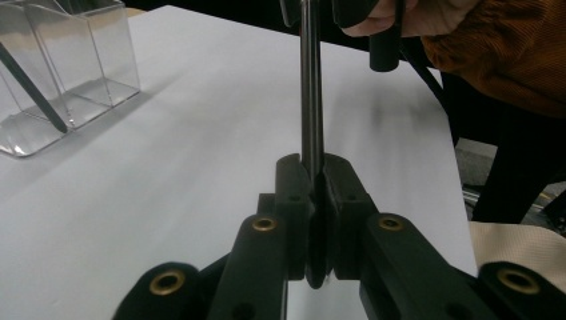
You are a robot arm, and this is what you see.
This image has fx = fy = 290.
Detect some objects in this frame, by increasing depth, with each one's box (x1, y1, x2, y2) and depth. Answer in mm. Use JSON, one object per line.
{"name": "dark green pen", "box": [0, 43, 68, 133], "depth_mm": 210}
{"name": "clear plastic organizer", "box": [0, 0, 140, 157], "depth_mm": 214}

